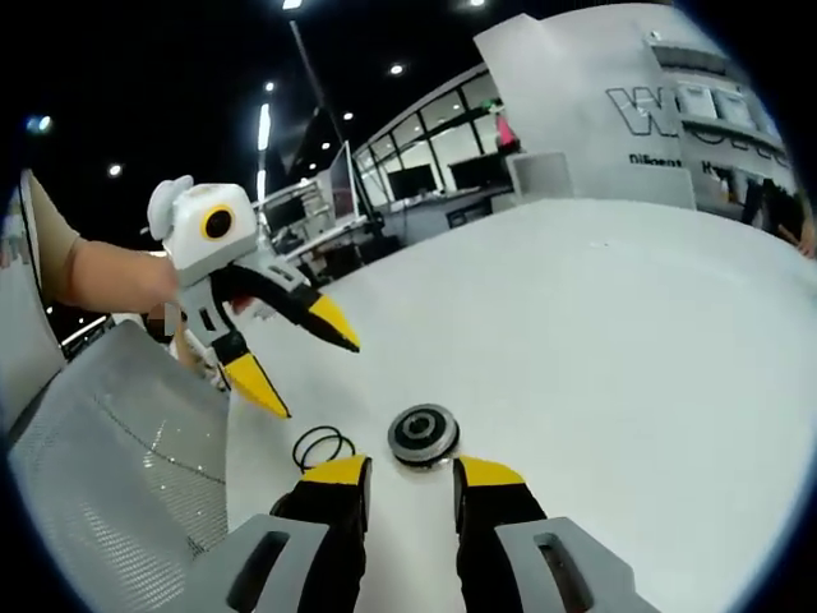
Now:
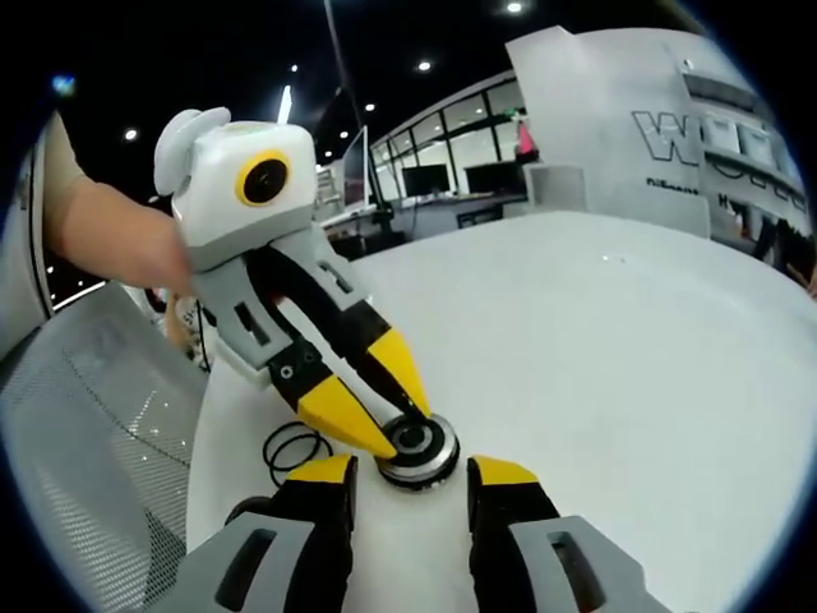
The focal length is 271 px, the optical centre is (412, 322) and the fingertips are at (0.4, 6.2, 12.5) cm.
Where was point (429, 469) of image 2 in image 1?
[434, 450]
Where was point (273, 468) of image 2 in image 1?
[304, 467]
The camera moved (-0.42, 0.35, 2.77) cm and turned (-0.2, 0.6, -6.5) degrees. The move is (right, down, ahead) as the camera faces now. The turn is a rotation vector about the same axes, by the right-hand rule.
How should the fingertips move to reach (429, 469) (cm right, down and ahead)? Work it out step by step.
Match in image 1: (434, 450)
Lens distortion: too large to triangulate
Depth by eye ≈ 10.7 cm
Right of the camera ≈ 0.8 cm
Down from the camera ≈ 6.5 cm
Offset = (right, down, depth) − fingertips = (0.8, 6.5, 10.7) − (0.4, 6.2, 12.5) = (0.4, 0.3, -1.8) cm
Is that point where the fingertips would close? yes
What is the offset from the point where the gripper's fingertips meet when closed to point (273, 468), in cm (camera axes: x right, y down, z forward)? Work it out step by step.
Match in image 1: (304, 467)
Lens distortion: too large to triangulate
Depth by eye ≈ 13.7 cm
Right of the camera ≈ -8.7 cm
Down from the camera ≈ 9.2 cm
Offset = (right, down, depth) − fingertips = (-8.7, 9.2, 13.7) − (0.4, 6.2, 12.5) = (-9.1, 3.0, 1.2) cm
Is that point where the fingertips would close? no
